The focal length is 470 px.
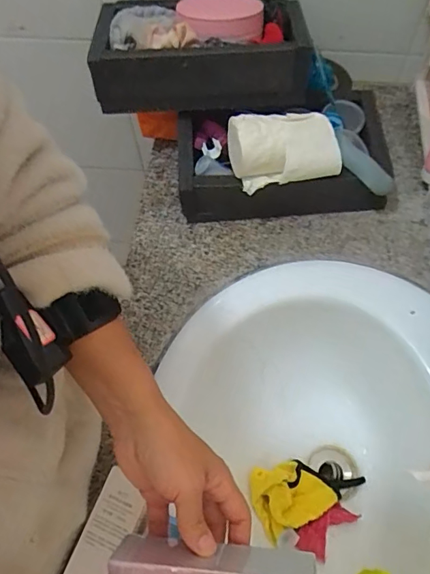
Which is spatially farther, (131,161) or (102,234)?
(131,161)

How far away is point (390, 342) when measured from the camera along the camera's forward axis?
1.959 ft

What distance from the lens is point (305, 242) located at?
66.7cm

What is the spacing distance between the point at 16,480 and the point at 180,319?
29.5 centimetres

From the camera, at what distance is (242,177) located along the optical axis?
24.36 inches

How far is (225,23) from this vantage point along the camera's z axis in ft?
2.063

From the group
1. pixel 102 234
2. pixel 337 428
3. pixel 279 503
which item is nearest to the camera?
pixel 102 234

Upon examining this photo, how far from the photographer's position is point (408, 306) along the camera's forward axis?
1.977ft

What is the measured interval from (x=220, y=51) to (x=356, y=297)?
1.189 feet

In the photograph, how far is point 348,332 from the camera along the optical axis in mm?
616

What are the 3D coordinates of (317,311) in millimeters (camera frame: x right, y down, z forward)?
(136, 33, 622)

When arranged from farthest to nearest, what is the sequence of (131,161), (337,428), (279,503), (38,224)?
1. (131,161)
2. (337,428)
3. (279,503)
4. (38,224)

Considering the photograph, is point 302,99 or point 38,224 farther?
point 302,99

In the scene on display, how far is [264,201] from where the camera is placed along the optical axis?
622 mm

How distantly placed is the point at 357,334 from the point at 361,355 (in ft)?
0.093

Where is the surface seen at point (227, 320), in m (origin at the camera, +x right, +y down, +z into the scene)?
(0.017, 0.045, 0.628)

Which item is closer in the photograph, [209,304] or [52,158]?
[52,158]

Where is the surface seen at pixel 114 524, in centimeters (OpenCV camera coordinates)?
(-9.9, 23.4, 46.2)

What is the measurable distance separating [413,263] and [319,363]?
189 millimetres

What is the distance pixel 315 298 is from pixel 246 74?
0.307 meters

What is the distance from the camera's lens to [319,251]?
66.0 centimetres

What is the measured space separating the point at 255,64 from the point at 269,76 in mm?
23

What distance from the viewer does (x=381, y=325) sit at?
601 mm
